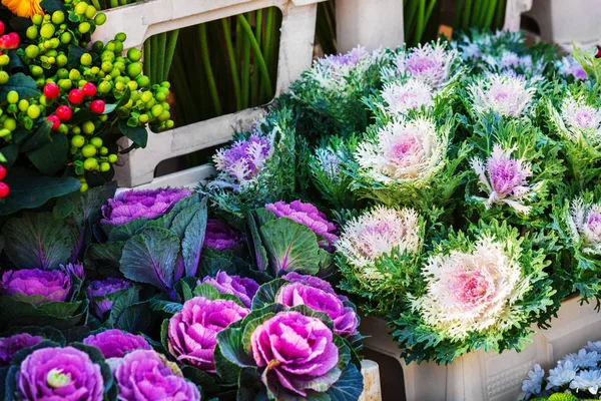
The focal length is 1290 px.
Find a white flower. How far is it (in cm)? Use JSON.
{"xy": [472, 290], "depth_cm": 158.9}
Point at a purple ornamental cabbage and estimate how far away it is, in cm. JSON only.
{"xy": [141, 205], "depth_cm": 167.7}
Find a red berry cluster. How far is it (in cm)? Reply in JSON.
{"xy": [73, 101], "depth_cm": 152.0}
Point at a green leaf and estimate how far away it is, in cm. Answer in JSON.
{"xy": [194, 239], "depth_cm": 163.6}
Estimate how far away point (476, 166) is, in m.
1.68
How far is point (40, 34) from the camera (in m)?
1.56
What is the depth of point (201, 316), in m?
1.51
